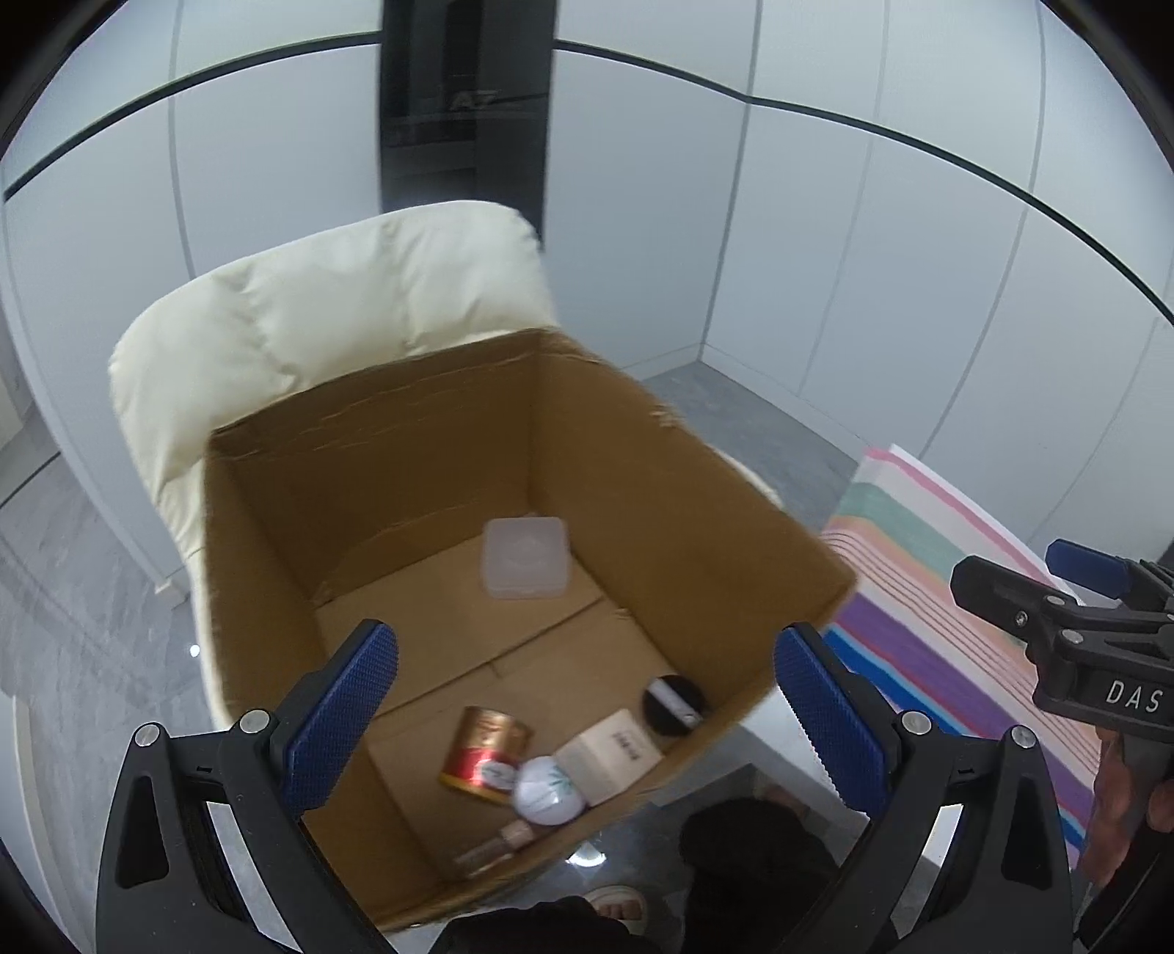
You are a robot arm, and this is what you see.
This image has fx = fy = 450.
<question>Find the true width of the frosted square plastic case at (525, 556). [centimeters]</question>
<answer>8.4 centimeters</answer>
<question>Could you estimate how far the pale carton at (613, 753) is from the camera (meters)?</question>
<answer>0.274 meters</answer>
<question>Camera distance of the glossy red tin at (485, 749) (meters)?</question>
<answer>0.267 meters</answer>
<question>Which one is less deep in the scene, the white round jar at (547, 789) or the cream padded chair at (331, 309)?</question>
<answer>The white round jar</answer>
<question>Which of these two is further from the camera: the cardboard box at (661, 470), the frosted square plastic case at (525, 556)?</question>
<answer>The frosted square plastic case</answer>
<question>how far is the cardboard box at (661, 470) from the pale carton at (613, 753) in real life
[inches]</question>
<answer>7.8 inches</answer>
